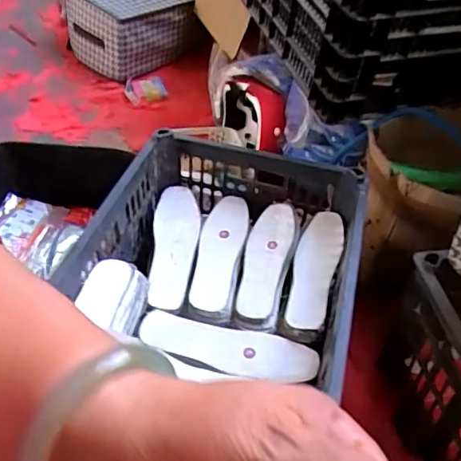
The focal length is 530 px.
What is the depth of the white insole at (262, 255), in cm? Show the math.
Edges: (281, 203), (251, 320)
Real span ≈ 18.3 cm
Span in pixels = √((281 − 251)² + (320 − 203)²) = 121 px
Depth = focal length × real span ÷ span in pixels = 530 × 18.3 ÷ 121 = 80.2 cm
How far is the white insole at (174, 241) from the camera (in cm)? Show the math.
Edges: (181, 186), (167, 311)
Real span ≈ 19.5 cm
Span in pixels = √((181 − 167)² + (311 − 186)²) = 126 px
Depth = focal length × real span ÷ span in pixels = 530 × 19.5 ÷ 126 = 82.0 cm
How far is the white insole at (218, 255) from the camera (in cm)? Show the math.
Edges: (232, 195), (207, 312)
Real span ≈ 18.5 cm
Span in pixels = √((232 − 207)² + (312 − 195)²) = 120 px
Depth = focal length × real span ÷ span in pixels = 530 × 18.5 ÷ 120 = 81.7 cm
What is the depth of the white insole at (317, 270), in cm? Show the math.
Edges: (329, 211), (298, 329)
Real span ≈ 18.1 cm
Span in pixels = √((329 − 298)² + (329 − 211)²) = 122 px
Depth = focal length × real span ÷ span in pixels = 530 × 18.1 ÷ 122 = 78.6 cm
